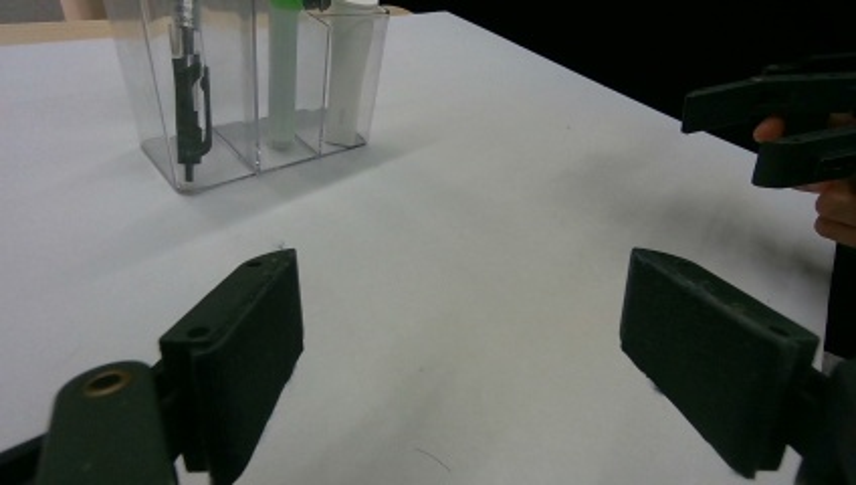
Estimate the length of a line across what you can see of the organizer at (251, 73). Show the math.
Real size ≈ 13.0 cm
Opposite edges: (130, 97), (374, 97)
Size in pixels = 374 - 130 = 244 px
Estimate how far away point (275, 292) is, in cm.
8.3
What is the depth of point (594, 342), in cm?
21.2
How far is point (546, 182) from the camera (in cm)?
31.9
